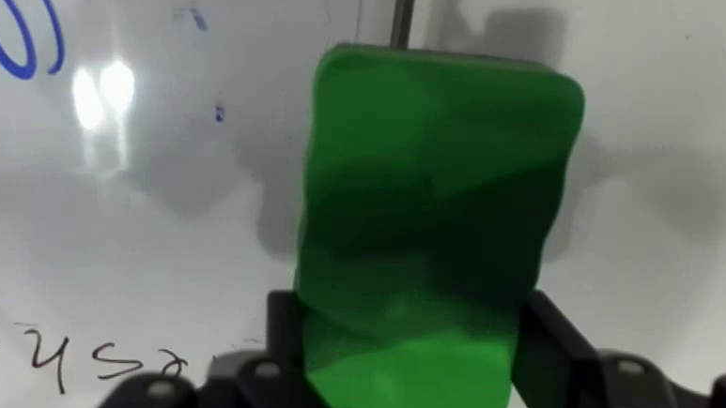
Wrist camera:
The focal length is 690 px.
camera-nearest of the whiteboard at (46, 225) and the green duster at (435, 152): the green duster
